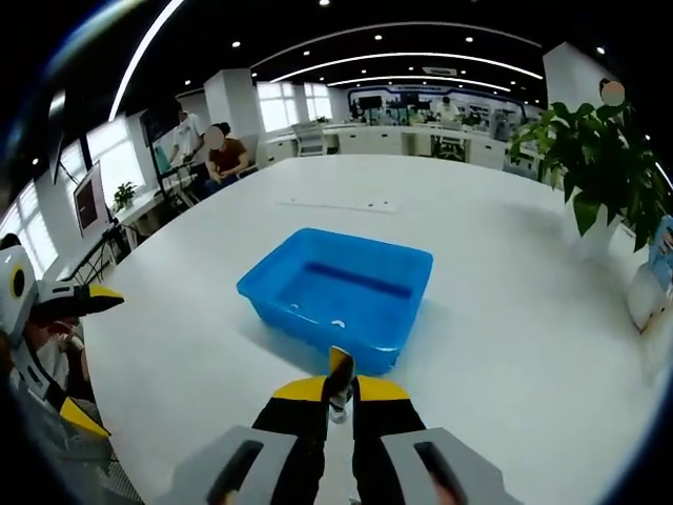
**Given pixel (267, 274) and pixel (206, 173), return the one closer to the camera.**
pixel (267, 274)

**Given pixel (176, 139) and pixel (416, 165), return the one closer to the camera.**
pixel (416, 165)

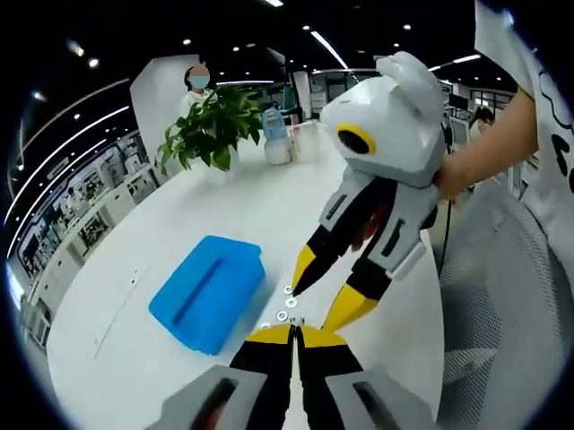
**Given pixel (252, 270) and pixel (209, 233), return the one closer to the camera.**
pixel (252, 270)

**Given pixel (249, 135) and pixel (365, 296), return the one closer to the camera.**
pixel (365, 296)

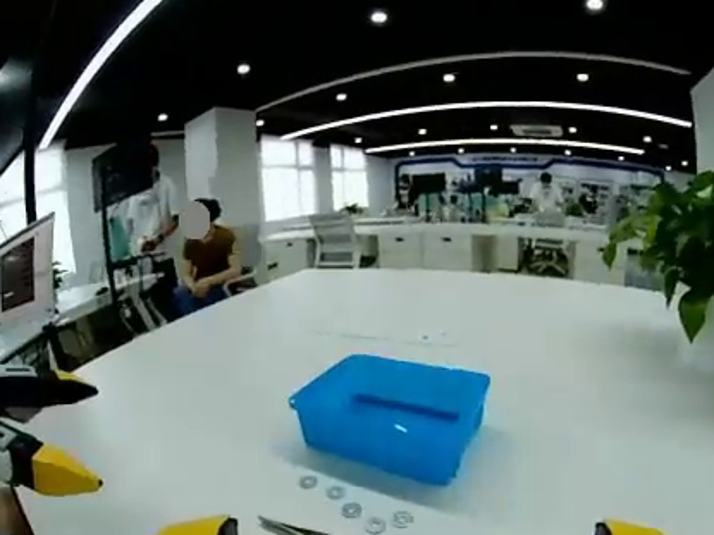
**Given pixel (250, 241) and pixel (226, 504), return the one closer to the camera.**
pixel (226, 504)

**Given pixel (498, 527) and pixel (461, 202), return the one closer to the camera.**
pixel (498, 527)

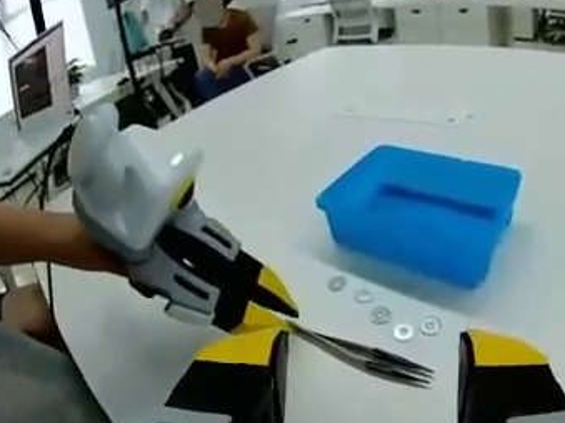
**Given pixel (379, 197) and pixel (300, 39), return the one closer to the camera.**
pixel (379, 197)

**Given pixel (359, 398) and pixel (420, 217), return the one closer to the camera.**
pixel (359, 398)

